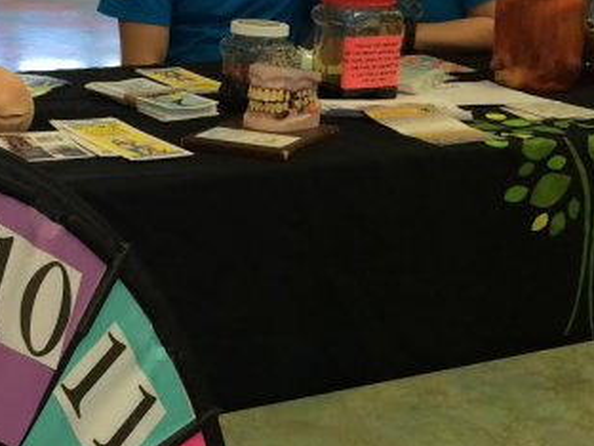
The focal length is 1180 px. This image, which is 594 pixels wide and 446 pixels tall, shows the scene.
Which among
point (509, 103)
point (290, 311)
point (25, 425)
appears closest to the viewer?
point (25, 425)

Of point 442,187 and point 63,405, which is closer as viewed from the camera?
point 63,405

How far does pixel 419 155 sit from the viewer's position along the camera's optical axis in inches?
68.1

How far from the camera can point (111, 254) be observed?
1.14 meters

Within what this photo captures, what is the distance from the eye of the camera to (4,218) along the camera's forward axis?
41.5 inches

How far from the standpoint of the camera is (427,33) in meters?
2.53

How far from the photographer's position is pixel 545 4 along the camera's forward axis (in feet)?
7.15

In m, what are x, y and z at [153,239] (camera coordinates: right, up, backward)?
(-0.18, -0.02, -1.50)

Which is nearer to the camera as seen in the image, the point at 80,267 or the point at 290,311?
the point at 80,267

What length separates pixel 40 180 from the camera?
3.60 feet

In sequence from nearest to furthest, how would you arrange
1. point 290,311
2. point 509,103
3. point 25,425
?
point 25,425 < point 290,311 < point 509,103

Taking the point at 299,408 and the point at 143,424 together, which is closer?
the point at 143,424

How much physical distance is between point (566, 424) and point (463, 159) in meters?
0.40

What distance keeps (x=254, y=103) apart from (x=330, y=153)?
139mm

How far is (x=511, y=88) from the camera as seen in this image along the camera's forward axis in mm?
2219

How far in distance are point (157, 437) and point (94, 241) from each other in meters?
0.20

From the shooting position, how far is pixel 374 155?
1.70 metres

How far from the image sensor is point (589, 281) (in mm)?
2006

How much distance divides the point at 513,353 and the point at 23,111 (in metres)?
0.88

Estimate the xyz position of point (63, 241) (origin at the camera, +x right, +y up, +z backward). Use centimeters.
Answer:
(-22, -2, -110)

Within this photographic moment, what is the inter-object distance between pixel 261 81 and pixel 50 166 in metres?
0.38

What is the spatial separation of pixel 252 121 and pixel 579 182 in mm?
547

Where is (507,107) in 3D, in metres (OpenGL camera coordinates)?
(0.35, 0.20, -2.05)
